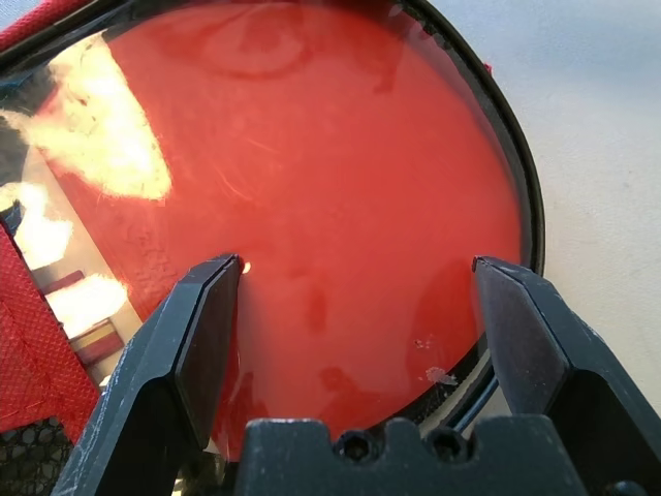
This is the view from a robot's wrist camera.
distance from camera to the point at <488, 460> ... 56 mm
straight-line distance the point at <218, 40> to the point at <335, 200> ... 71 mm
the point at <218, 40> range from camera ... 142 mm
distance the point at <607, 425> to the point at <394, 286> ... 67 mm
the point at <607, 425> camera distance ... 71 mm
